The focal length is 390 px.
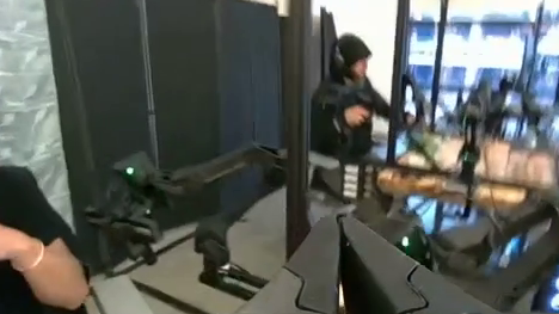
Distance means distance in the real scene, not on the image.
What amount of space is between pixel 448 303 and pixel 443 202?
1.95 m

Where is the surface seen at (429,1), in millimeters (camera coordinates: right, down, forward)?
(1073, -1109, 2743)

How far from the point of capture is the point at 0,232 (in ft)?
2.17

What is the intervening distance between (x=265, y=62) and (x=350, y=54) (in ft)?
2.64

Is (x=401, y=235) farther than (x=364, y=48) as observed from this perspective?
No

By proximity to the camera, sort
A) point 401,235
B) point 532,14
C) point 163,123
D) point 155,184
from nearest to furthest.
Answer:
1. point 401,235
2. point 155,184
3. point 163,123
4. point 532,14

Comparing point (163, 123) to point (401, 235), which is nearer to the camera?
point (401, 235)

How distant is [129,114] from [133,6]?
0.54 metres

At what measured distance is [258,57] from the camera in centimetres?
286.2

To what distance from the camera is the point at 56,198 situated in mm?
1788

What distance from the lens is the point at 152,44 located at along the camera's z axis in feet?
7.01

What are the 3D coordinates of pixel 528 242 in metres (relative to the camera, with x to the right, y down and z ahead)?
(0.423, 0.146, 0.621)

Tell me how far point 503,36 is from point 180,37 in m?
2.31

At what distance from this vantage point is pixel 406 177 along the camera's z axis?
1.99 metres

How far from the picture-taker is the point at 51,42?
1.75 m

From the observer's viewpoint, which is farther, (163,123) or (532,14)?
(532,14)

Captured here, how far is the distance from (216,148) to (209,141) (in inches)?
3.46

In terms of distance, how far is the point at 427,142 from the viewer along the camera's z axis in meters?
2.20

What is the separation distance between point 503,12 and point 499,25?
9.2cm

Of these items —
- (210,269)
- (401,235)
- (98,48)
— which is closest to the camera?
(401,235)

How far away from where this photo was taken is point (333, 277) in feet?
0.23

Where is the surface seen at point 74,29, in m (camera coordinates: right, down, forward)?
(-0.907, -0.567, 1.816)

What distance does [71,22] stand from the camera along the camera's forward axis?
1804mm
